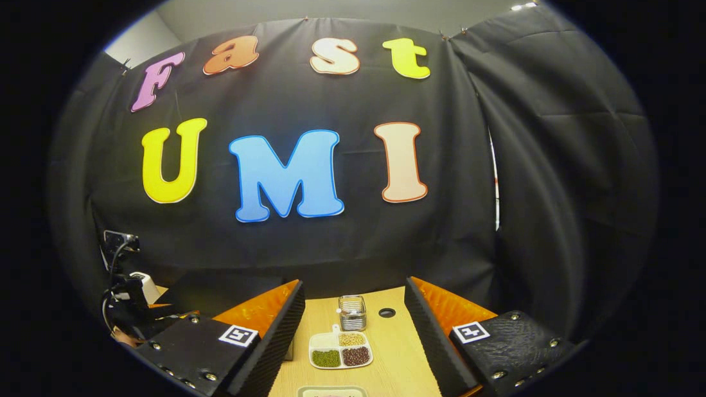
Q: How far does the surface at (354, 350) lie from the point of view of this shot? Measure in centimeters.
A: 37.6
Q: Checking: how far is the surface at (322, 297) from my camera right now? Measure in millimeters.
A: 651
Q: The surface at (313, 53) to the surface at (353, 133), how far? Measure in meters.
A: 0.400
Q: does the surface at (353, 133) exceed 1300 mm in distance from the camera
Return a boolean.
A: false
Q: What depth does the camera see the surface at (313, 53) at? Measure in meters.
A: 0.561
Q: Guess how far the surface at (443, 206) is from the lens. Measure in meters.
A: 0.692
